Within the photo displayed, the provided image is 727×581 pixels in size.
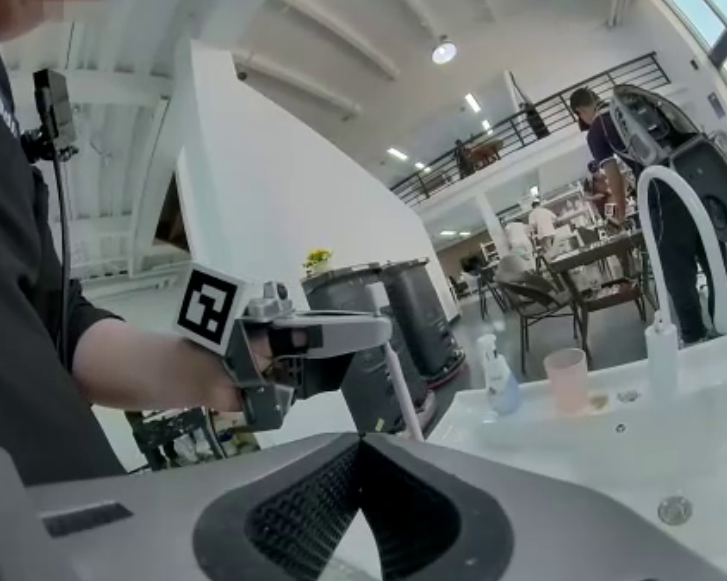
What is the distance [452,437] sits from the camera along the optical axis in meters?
0.473

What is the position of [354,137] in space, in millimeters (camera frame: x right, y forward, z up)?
(-256, 6743, 4269)

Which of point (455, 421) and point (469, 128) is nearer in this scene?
point (455, 421)

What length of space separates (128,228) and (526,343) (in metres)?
3.996

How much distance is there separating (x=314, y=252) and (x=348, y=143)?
656.3cm

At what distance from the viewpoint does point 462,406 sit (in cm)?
55.7

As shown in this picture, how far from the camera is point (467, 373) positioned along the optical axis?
199.8 cm

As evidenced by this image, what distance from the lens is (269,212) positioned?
3.180 feet

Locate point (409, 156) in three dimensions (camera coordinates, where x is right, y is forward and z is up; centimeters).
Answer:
(134.2, 725.8, 398.1)

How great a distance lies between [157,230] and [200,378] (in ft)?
11.021

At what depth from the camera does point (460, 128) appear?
661.4 cm

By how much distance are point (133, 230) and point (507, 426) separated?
10.739ft

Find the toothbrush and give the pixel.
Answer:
[398, 388]

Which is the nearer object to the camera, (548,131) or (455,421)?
(455,421)

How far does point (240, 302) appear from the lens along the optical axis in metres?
0.194

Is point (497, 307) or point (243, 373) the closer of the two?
point (243, 373)

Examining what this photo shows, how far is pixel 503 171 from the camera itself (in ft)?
16.909

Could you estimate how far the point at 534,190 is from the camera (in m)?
5.959
